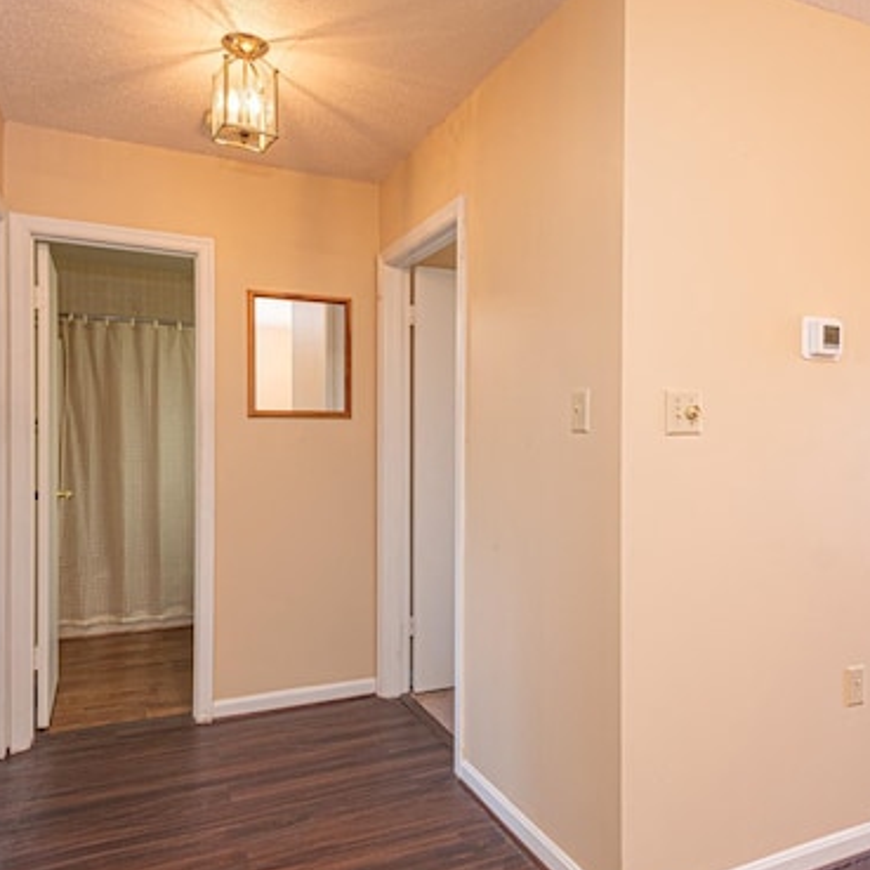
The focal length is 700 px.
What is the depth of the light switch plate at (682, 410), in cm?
176.2
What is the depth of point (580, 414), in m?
1.850
